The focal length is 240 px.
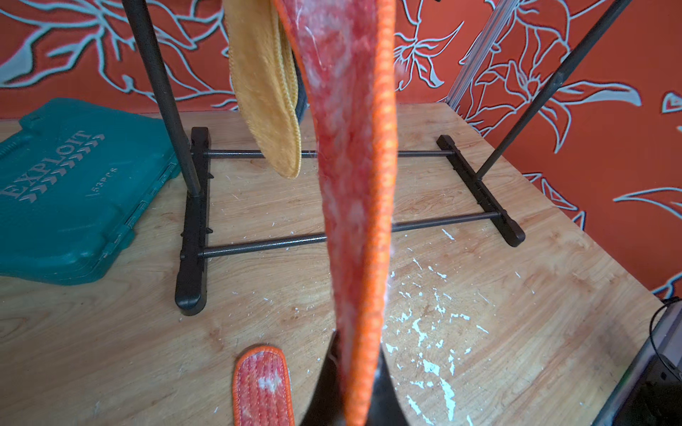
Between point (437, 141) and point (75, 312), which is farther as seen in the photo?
point (437, 141)

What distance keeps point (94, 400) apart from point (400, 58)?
0.80 metres

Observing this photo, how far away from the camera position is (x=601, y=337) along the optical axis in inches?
15.62

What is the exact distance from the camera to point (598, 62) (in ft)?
1.81

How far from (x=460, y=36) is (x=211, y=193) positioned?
778mm

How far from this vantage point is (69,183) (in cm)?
28.2

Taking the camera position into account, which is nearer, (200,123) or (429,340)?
(429,340)

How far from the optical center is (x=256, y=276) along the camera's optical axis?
1.069 feet

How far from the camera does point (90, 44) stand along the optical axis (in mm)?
373

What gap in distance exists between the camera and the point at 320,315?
0.32 m

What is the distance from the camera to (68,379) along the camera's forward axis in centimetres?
22.8

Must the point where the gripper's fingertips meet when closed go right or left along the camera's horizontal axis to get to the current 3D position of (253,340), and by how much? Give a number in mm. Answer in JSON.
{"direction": "left", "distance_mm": 108}

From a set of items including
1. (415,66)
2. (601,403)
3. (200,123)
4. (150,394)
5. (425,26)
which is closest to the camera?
(150,394)

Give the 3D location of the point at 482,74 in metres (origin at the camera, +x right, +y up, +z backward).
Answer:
(0.448, 0.404, -0.782)

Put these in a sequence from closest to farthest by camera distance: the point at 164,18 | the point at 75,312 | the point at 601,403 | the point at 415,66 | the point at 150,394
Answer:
1. the point at 150,394
2. the point at 75,312
3. the point at 601,403
4. the point at 164,18
5. the point at 415,66

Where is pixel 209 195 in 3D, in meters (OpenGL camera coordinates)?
(-0.217, 0.016, -0.382)

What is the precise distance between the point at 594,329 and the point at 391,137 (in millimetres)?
574

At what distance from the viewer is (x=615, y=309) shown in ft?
1.45

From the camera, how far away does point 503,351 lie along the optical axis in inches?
13.55

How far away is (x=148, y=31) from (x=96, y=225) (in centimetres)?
20.3

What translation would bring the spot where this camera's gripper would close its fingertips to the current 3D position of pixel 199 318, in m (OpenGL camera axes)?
(-0.172, -0.074, -0.186)

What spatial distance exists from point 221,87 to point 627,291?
91.9cm

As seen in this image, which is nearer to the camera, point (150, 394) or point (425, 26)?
point (150, 394)

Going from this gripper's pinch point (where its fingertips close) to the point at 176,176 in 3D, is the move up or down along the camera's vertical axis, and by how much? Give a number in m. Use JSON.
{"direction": "up", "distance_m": 0.094}

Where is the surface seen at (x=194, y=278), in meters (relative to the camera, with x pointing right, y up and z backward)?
(-0.178, -0.080, -0.282)

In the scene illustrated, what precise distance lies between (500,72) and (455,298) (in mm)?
700

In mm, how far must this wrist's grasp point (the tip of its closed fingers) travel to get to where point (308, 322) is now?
234
